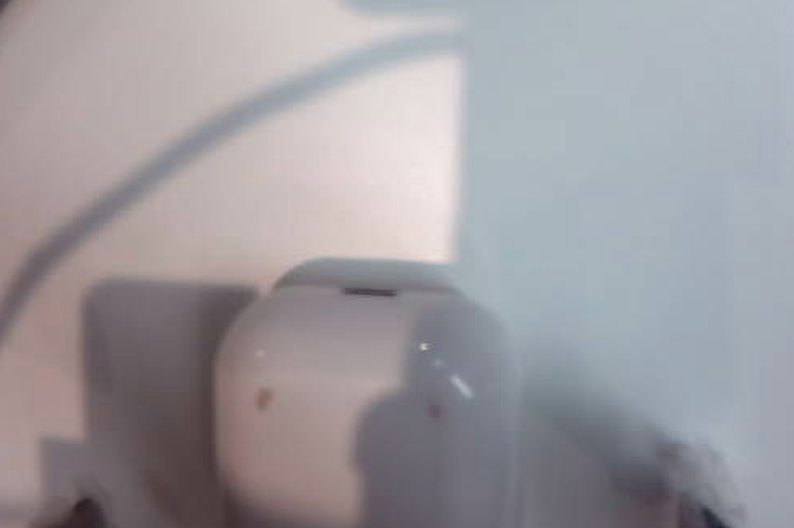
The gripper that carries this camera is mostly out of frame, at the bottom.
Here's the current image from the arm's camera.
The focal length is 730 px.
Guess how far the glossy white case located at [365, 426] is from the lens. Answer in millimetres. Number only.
97
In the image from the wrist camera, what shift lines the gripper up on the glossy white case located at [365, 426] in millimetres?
3 left, 8 up
